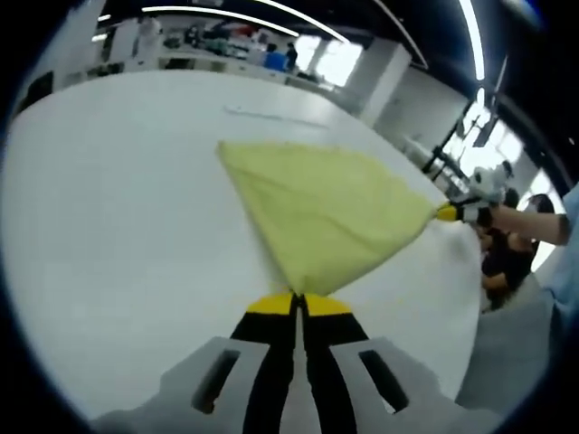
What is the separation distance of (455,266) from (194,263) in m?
0.396

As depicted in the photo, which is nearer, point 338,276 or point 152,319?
point 152,319

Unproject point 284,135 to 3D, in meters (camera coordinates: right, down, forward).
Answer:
(-0.023, -0.140, 0.326)

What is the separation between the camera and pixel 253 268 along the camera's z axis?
13.1cm

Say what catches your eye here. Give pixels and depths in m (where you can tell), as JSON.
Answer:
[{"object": "white table", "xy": [117, 225]}, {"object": "pale yellow garment", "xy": [317, 212], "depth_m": 0.198}]

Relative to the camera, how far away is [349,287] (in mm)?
149

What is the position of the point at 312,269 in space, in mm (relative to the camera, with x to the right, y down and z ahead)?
(12, 44, 145)

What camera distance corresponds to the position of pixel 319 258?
0.156 m

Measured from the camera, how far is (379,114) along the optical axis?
3.814 m

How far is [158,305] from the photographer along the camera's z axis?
83 millimetres

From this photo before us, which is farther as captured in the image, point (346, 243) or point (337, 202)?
point (337, 202)

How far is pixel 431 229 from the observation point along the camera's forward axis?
12.26 inches

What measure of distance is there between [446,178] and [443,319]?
217.4 centimetres

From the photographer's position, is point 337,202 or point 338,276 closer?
point 338,276

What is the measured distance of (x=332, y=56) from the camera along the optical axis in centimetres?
388.7

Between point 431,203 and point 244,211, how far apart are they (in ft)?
1.593

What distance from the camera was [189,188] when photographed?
6.17 inches

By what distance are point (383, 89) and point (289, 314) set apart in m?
4.665
